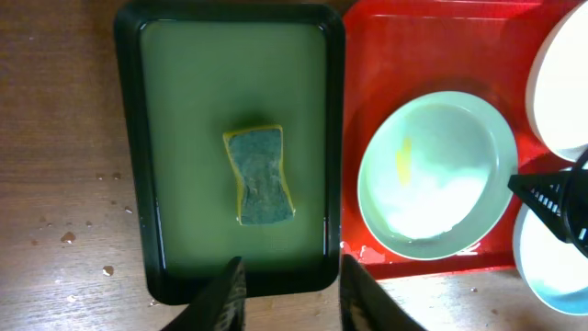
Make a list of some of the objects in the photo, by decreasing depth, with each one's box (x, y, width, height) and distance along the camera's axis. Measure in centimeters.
white bowl: [513, 205, 75, 110]; 37.4 cm
white bowl: [357, 92, 160, 168]; 33.7 cm
white bowl: [526, 2, 62, 159]; 33.2 cm
red tray: [342, 0, 239, 279]; 30.5 cm
green sponge: [223, 125, 72, 100]; 28.0 cm
black baking tray: [114, 1, 231, 303]; 24.1 cm

